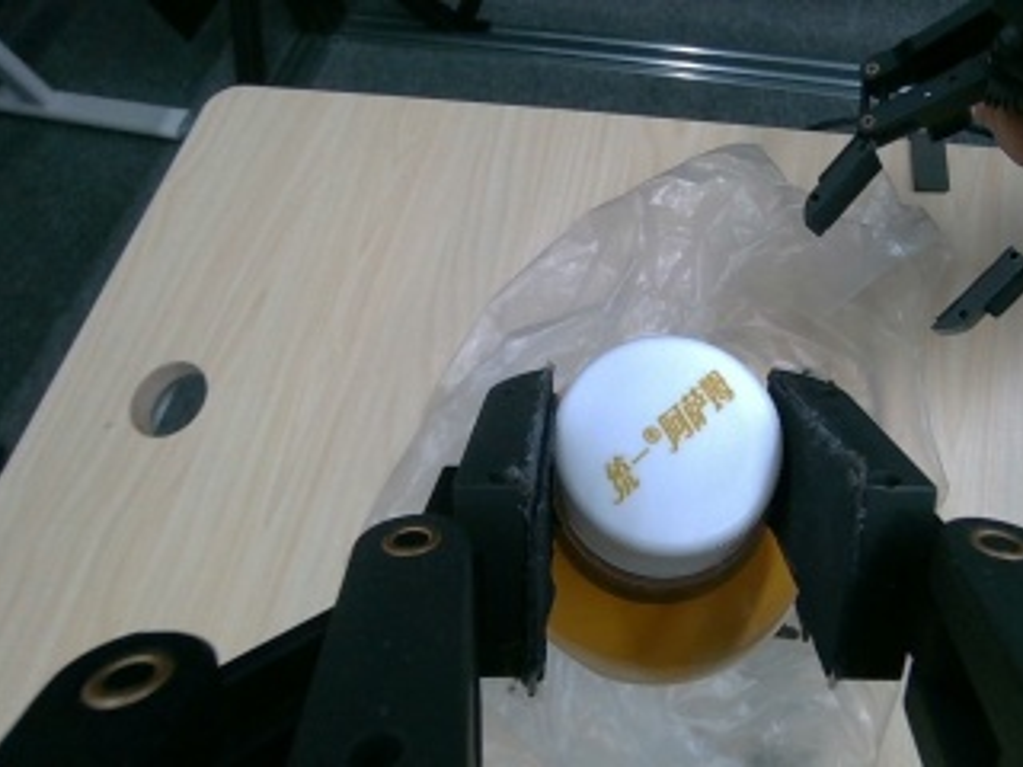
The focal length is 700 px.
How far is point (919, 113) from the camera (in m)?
0.28
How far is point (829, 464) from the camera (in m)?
0.08
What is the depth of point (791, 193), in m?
0.32
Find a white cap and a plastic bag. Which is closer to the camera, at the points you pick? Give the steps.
White cap: pixel (669, 423), depth ≈ 9.1 cm
Plastic bag: pixel (692, 260), depth ≈ 32.1 cm
Compare the depths: 9.1 < 32.1
Closer: white cap
